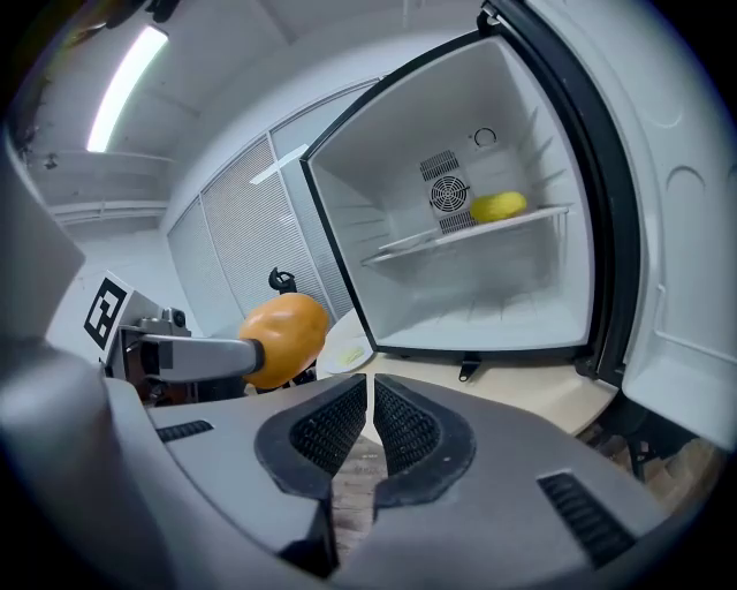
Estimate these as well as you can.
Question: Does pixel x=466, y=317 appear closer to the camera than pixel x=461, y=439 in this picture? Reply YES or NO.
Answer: NO

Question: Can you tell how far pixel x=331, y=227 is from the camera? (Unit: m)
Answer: The depth is 0.320 m.

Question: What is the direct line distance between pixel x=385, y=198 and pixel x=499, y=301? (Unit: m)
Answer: Straight line: 0.372 m.

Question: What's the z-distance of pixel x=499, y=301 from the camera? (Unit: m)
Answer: That's 0.318 m.

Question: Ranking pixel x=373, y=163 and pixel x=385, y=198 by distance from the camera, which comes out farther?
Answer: It's pixel x=385, y=198.

